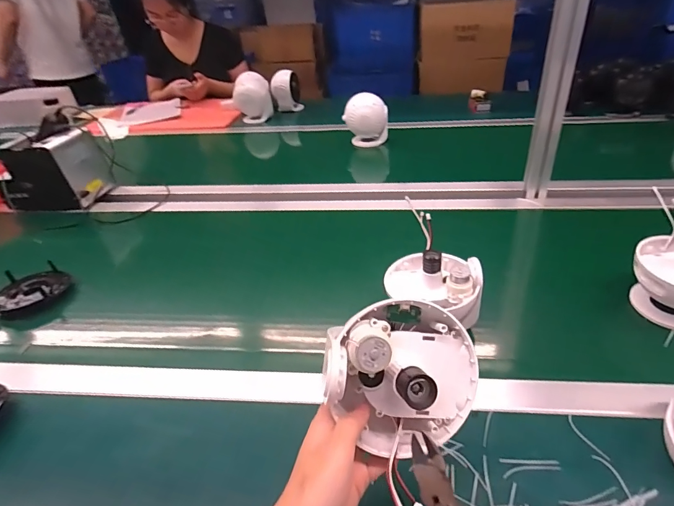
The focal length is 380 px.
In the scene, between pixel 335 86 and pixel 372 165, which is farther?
pixel 335 86

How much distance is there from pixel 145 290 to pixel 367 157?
2.220ft

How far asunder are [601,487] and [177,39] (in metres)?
1.966

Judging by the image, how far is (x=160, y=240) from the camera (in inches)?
37.25

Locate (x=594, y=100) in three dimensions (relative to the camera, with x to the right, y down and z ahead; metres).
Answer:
(0.918, -0.543, 1.266)

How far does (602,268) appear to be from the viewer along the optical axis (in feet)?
2.754

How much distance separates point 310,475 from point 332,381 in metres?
0.058

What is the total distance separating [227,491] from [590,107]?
5.095 ft

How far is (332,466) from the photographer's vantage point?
0.806 ft

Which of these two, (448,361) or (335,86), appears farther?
(335,86)

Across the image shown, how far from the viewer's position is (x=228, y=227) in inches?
37.16

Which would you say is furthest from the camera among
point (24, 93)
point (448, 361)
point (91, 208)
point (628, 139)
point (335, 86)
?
point (335, 86)

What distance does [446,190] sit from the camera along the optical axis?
879 millimetres

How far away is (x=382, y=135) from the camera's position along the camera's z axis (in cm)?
110.0

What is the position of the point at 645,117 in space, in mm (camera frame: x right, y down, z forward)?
(975, -429, 1105)

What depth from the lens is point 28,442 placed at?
45.7cm

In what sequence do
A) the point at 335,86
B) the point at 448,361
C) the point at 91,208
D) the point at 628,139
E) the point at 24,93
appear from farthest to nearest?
the point at 335,86 → the point at 24,93 → the point at 628,139 → the point at 91,208 → the point at 448,361

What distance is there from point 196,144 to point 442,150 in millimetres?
1013

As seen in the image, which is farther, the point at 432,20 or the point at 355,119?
the point at 432,20

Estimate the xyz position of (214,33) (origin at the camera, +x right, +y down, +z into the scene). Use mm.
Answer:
(-551, -1006, 1841)

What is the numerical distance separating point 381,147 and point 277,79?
56.0cm

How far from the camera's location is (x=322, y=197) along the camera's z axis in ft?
3.105

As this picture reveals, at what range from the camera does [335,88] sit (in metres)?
2.297
